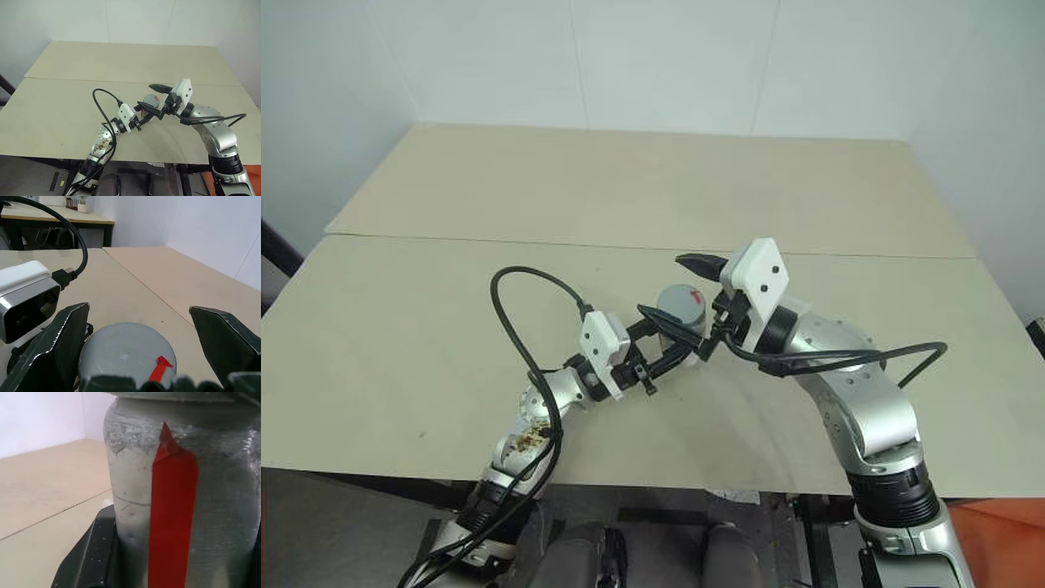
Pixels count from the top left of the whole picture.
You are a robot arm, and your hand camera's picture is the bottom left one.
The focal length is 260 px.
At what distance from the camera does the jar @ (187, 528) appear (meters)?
0.058 meters, roughly.
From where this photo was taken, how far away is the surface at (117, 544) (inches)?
Maybe 2.8 inches.
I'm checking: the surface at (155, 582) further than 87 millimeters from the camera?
no
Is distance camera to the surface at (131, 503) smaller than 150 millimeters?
yes
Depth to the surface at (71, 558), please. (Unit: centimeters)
Roughly 6.7 centimeters from the viewpoint.
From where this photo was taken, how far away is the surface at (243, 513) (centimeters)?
The camera is 5.8 centimeters from the surface at (243, 513).
